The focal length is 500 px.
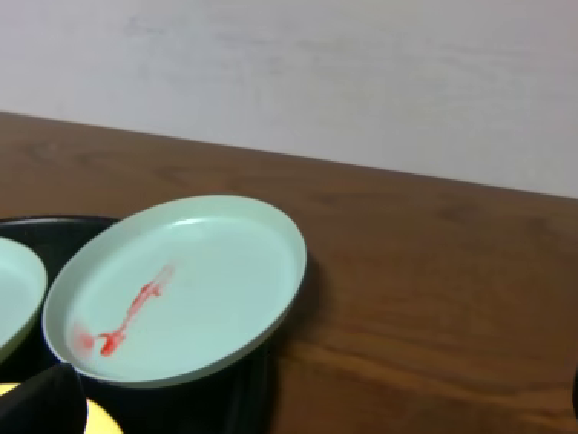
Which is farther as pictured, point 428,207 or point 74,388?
point 428,207

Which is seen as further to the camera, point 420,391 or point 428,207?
point 428,207

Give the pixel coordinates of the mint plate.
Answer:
(178, 293)

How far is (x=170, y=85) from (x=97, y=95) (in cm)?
12.1

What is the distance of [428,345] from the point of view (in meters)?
0.353

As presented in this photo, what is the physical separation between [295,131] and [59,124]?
353 mm

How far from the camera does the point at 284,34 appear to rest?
0.589 metres

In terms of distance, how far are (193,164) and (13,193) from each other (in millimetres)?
198

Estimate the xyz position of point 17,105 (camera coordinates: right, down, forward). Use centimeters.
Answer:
(-40.6, -16.8, 76.3)

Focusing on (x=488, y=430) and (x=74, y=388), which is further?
(x=488, y=430)

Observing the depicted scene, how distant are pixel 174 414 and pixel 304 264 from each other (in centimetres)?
12.4

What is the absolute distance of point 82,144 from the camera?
2.200 feet

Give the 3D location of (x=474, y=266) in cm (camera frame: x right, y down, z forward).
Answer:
(16.8, 4.4, 44.1)

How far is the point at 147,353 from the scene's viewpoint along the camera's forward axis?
12.84 inches

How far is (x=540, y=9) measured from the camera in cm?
49.6

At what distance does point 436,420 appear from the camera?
298 millimetres

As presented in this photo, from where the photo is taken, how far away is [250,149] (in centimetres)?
67.2

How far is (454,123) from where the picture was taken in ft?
1.890
